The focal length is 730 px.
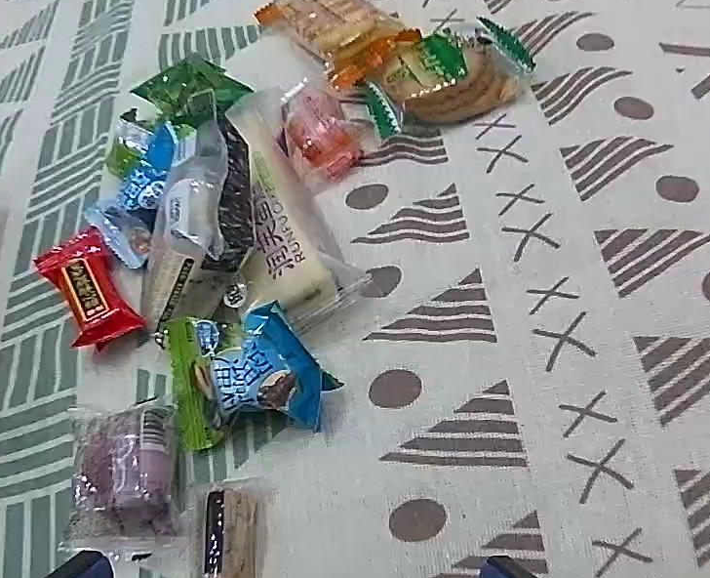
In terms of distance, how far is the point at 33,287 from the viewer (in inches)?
13.19

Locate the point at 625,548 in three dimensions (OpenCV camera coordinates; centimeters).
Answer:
(8.2, 7.4, 19.6)

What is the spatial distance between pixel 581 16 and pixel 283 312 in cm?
20.6

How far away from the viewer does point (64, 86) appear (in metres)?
0.448

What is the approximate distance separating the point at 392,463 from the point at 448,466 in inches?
0.73

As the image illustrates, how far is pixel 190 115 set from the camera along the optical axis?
33.4 centimetres

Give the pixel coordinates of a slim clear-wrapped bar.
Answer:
[225, 571]

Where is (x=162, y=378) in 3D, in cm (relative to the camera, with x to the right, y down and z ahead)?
(-7.6, 3.5, 27.9)

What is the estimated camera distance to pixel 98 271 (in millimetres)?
300

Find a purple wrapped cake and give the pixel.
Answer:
(123, 478)

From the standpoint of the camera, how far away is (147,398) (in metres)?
0.275

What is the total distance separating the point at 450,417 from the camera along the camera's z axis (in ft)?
0.770

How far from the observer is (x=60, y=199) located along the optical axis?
1.211ft

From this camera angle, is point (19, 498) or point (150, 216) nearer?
point (19, 498)

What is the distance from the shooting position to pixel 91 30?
0.481 metres

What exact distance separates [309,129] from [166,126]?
2.52 inches

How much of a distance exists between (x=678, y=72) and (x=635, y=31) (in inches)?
1.33

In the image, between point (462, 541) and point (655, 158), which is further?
point (655, 158)
